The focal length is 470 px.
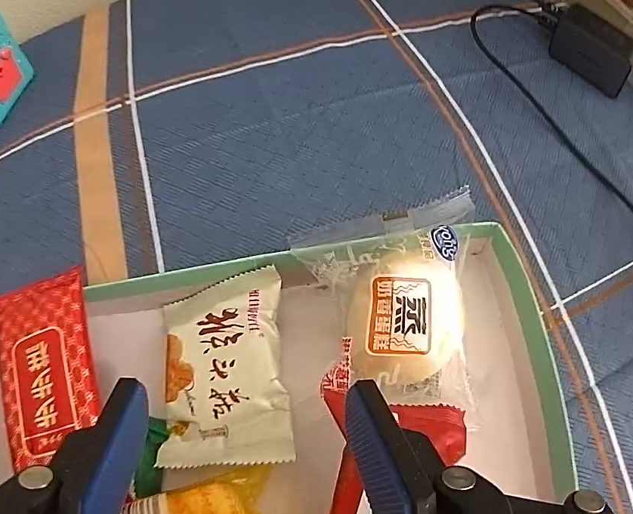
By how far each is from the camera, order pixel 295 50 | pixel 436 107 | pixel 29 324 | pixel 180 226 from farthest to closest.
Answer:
pixel 295 50 → pixel 436 107 → pixel 180 226 → pixel 29 324

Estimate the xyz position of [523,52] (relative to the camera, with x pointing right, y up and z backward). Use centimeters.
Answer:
(16.5, 15.5, -30.8)

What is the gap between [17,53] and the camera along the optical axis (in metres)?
0.300

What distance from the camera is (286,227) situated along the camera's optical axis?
24.9 cm

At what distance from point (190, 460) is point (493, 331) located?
15.6cm

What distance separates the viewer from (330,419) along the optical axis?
206 millimetres

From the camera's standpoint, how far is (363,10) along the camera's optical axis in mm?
328

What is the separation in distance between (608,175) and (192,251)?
26.6 centimetres

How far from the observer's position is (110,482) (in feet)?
0.255

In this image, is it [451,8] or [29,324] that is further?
[451,8]

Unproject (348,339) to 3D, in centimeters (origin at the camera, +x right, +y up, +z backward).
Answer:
(1.3, -3.1, -17.7)

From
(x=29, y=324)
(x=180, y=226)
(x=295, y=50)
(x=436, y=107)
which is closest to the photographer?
(x=29, y=324)

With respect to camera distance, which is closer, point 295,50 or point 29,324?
point 29,324

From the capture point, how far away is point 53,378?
179 millimetres

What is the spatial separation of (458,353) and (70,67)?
356mm

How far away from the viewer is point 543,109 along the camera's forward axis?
0.274 metres

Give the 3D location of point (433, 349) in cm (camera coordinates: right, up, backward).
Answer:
(4.5, -3.5, -17.2)

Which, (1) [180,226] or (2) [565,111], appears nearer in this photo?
(1) [180,226]

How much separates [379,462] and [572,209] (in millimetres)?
228

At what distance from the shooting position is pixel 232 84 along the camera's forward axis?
0.295m

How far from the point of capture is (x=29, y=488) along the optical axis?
0.206ft

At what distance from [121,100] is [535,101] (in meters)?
0.285

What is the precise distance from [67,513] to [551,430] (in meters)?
0.195
